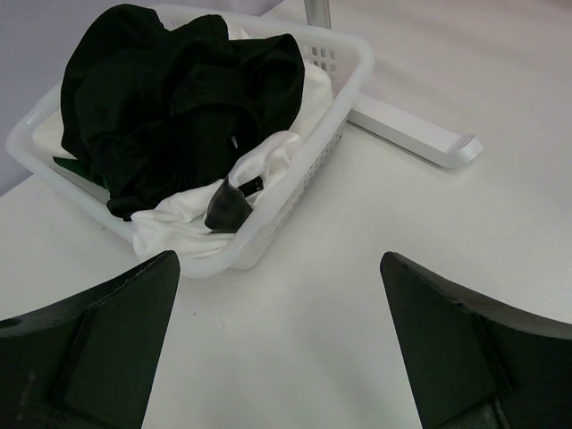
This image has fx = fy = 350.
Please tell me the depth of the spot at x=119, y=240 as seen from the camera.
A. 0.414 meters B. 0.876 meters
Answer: A
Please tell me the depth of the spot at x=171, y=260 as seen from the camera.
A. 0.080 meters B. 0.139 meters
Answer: B
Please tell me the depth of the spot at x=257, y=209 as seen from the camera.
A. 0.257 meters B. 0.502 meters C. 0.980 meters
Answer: A
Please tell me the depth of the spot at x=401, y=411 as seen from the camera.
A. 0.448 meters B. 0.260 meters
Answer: B
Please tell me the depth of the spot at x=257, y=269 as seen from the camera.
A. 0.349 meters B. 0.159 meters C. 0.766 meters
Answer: A
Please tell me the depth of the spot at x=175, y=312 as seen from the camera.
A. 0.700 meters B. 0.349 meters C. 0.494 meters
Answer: B
